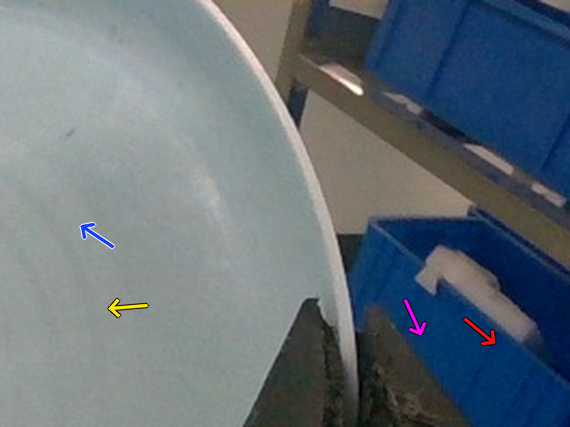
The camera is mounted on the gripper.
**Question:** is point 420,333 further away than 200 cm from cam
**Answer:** No.

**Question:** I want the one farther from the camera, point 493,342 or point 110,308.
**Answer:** Point 493,342.

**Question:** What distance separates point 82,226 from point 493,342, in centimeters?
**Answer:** Around 113.9 cm.

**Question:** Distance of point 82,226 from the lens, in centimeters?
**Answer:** Around 13.2 cm.

